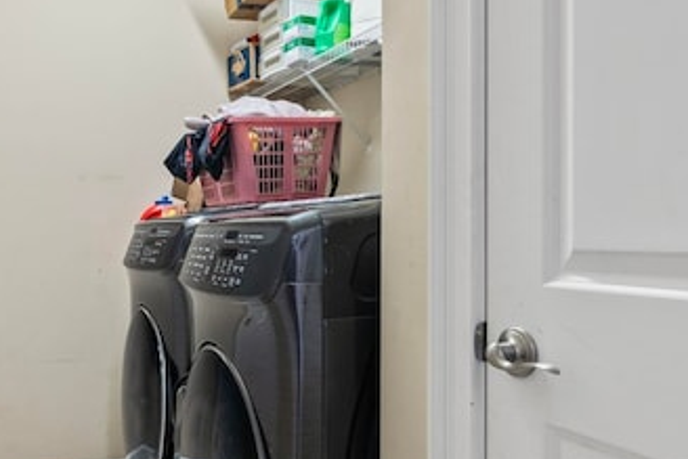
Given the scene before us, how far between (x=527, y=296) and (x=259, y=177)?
45.2 inches

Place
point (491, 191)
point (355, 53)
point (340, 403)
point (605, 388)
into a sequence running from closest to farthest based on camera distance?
1. point (605, 388)
2. point (491, 191)
3. point (340, 403)
4. point (355, 53)

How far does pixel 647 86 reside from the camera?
0.77m

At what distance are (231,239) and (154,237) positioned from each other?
753 millimetres

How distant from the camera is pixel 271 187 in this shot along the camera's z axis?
194 cm

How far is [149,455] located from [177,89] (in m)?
1.52

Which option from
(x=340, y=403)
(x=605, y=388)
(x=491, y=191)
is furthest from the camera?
(x=340, y=403)

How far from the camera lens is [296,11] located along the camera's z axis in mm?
2244

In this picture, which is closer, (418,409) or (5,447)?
(418,409)

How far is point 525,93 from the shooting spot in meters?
0.91

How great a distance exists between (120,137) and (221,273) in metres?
1.52

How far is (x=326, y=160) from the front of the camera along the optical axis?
206 centimetres

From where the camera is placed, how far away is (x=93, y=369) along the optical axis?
2.45 meters

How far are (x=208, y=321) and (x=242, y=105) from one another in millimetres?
886

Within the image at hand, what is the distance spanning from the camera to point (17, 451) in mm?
2301

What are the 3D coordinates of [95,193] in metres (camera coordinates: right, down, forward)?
(-1.03, -0.15, 2.48)

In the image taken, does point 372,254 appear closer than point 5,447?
Yes

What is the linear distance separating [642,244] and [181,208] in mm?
1878

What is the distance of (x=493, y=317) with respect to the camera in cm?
96

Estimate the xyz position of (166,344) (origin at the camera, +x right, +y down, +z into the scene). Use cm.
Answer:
(-51, 33, 175)

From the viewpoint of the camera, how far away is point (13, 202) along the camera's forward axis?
7.62 ft

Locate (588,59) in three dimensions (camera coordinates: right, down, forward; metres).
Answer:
(0.30, -0.22, 0.84)
